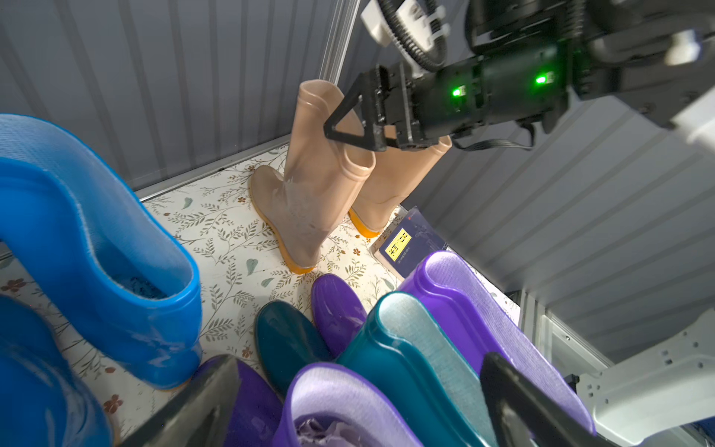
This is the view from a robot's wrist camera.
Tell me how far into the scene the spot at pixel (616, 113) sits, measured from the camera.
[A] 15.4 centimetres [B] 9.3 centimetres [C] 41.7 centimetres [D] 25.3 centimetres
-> C
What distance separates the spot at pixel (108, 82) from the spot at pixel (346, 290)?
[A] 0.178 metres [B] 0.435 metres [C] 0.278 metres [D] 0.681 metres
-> B
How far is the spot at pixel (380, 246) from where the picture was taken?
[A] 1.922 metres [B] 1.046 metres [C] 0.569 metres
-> C
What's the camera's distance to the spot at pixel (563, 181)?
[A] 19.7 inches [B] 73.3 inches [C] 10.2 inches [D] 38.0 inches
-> A
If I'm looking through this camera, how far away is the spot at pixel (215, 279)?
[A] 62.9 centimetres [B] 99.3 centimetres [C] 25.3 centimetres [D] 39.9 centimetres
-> D
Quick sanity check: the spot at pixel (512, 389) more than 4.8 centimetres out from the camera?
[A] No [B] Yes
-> B
